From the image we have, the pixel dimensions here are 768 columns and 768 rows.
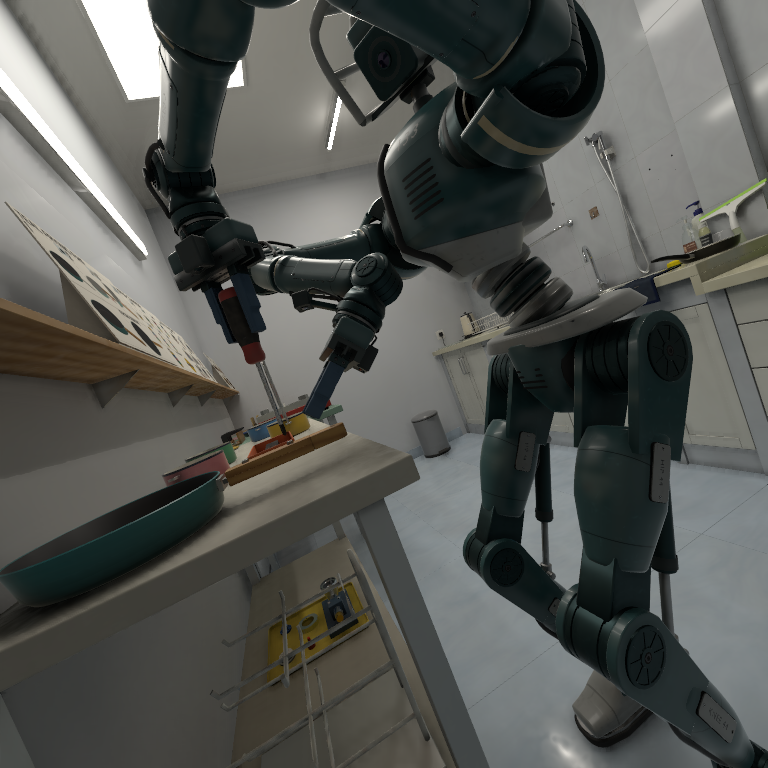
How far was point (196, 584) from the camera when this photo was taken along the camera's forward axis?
324mm

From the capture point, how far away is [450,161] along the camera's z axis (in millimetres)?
506

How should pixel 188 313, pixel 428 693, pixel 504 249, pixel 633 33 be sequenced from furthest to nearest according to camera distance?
pixel 188 313 → pixel 633 33 → pixel 504 249 → pixel 428 693

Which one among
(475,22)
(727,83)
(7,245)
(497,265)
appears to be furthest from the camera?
(727,83)

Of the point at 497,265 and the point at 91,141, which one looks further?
the point at 91,141

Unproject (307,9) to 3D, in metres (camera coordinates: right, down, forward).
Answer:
(-0.381, -1.867, 1.818)

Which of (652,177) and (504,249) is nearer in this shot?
(504,249)

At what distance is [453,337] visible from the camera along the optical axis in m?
3.543

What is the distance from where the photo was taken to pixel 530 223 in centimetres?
57.1

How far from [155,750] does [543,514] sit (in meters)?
0.777

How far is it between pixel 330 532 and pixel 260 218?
2569 millimetres

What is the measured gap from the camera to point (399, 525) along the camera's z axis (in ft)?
7.021

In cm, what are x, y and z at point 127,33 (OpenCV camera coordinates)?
(-112.9, -154.2, 160.5)

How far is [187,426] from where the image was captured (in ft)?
4.943

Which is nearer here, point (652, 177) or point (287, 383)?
point (652, 177)

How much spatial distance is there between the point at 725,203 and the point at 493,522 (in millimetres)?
1785

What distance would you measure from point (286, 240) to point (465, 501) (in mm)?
2534

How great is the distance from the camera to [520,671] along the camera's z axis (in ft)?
3.274

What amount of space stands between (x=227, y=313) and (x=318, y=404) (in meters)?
0.162

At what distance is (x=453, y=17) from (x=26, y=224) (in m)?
0.787

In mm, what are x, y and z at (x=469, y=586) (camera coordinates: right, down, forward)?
(329, 780, 1405)

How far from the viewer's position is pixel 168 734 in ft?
1.972

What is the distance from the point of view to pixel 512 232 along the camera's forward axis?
553 millimetres
